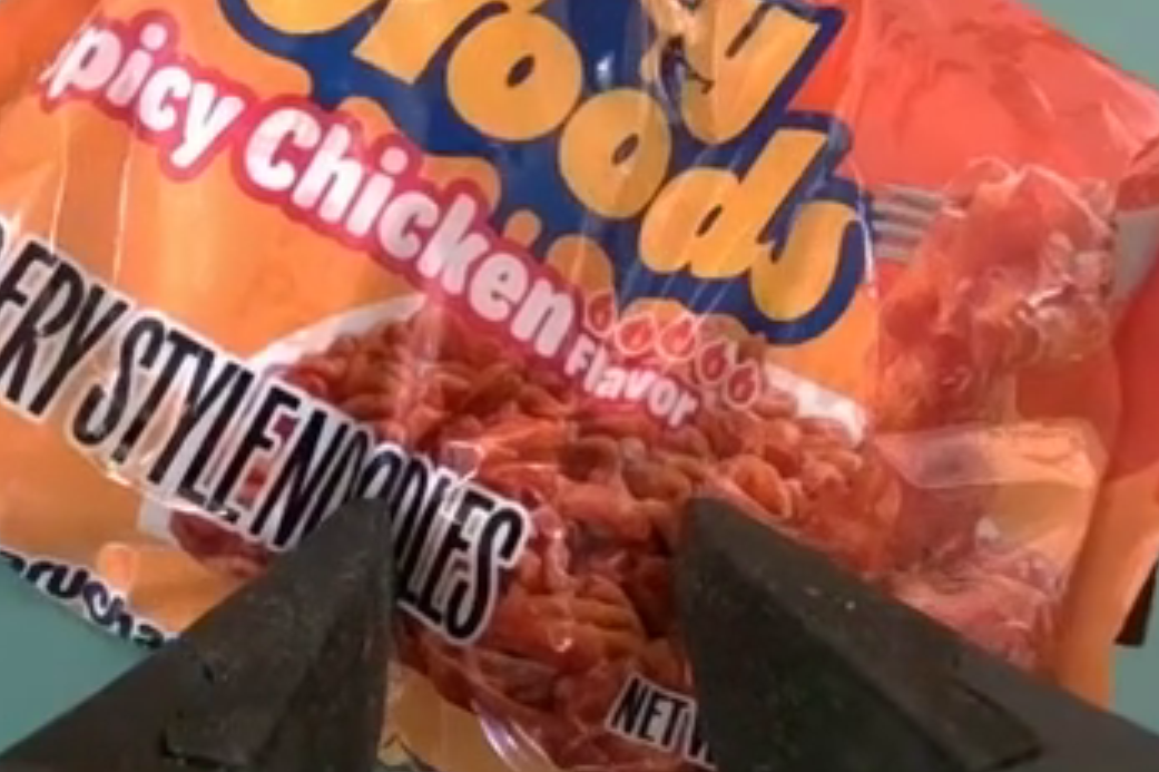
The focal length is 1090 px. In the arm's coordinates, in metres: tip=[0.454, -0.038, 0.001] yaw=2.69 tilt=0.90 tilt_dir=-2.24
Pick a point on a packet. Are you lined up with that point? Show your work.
Packet: pixel (475, 178)
Where the gripper would land, going straight down: (536, 552)
Error right in the image ≈ -0.012 m
Error up in the image ≈ 0.030 m
Image right, in the arm's axes = (cos(yaw), sin(yaw)) = (cos(2.69), sin(2.69)) = (-0.900, 0.436)
Image up, in the arm's axes = (-sin(yaw), cos(yaw)) = (-0.436, -0.900)
Move = error right × image right + error up × image up = -0.012 × (-0.900, 0.436) + 0.030 × (-0.436, -0.900) = (-0.002, -0.032) m
New position = tip + move = (0.454, -0.038) + (-0.002, -0.032) = (0.452, -0.070) m
Distance to move = √((-0.002)² + (-0.032)²) = 0.032 m
Lined up (within 0.02 m)? 0.032 ≥ 0.02, so no
